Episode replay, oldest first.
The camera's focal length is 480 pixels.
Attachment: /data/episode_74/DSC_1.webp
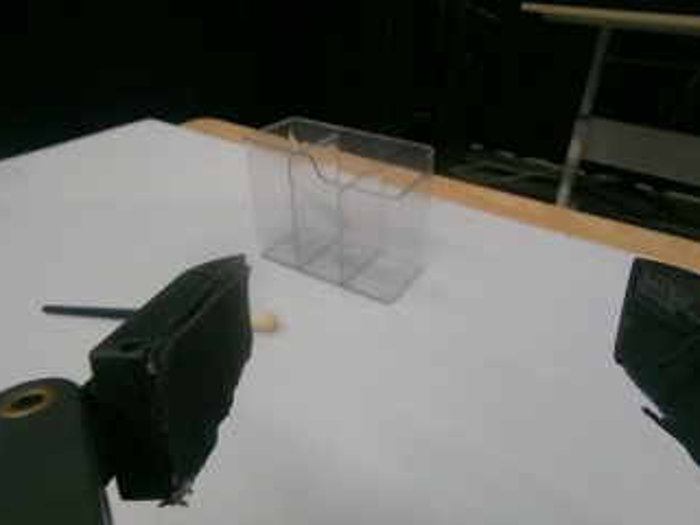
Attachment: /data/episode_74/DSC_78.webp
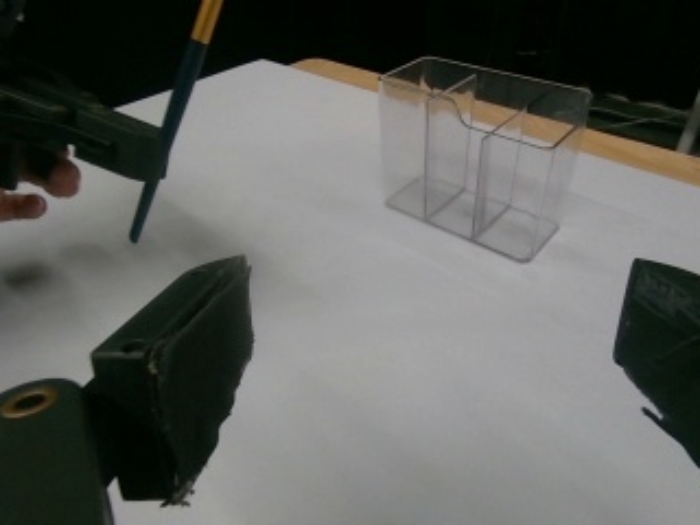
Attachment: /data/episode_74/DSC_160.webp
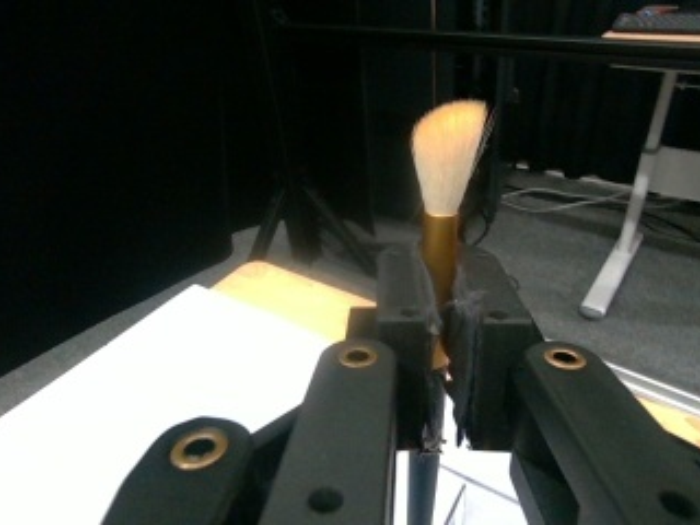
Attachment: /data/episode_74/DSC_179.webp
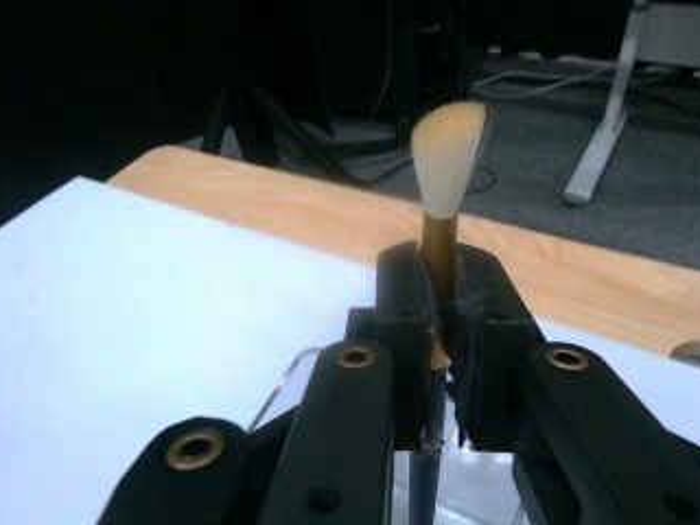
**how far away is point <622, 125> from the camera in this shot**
I'd say 143.2 cm.

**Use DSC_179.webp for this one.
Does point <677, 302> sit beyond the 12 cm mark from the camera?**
Yes.

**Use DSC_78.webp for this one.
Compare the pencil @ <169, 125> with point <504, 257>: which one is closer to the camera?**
That's the pencil @ <169, 125>.

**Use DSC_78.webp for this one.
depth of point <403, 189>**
I'd say 35.8 cm.

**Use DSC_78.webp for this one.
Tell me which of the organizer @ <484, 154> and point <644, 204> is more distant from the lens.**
Point <644, 204>, I'd say.

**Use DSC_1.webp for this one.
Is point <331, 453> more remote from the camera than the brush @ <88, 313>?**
No.

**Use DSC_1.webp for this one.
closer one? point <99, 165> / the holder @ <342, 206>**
Looks like the holder @ <342, 206>.

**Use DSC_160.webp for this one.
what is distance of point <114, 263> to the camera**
That's 126.2 cm.

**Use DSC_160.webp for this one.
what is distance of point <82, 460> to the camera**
Depth: 42.4 cm.

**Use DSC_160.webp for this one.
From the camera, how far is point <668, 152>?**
Around 132.2 cm.

